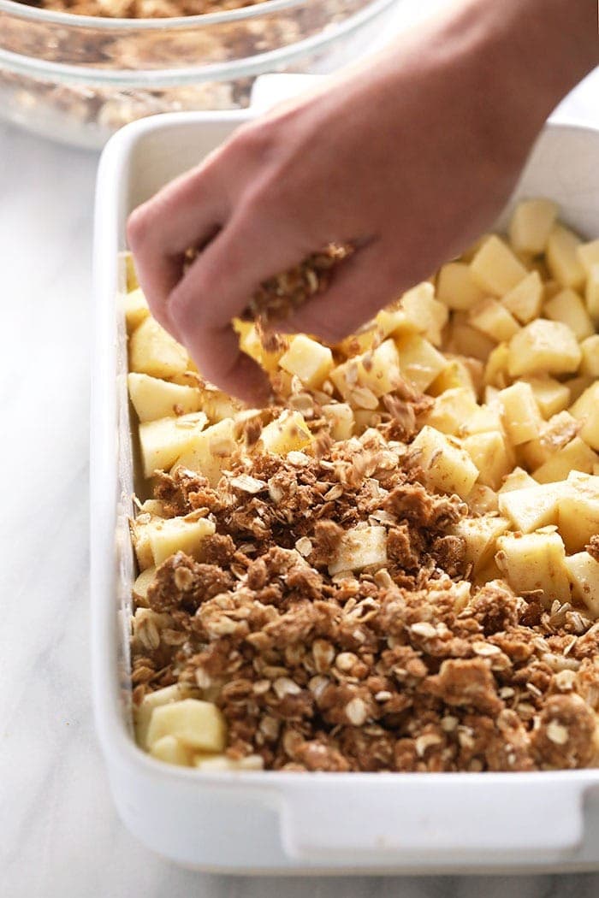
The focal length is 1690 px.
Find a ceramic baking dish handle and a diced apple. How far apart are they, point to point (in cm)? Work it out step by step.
Ceramic baking dish handle: pixel (433, 816), depth ~ 46.4 cm
Diced apple: pixel (189, 724), depth ~ 49.7 cm
Gap in the image plane ~ 7.2 cm
Depth gap = 49.7 - 46.4 = 3.3 cm
Straight-line distance = sqrt(gap in the image plane**2 + depth gap**2) = sqrt(7.2**2 + 3.3**2) = 7.9 cm
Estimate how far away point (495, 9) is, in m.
0.453
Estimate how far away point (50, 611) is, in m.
0.623
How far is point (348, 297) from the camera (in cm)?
47.8
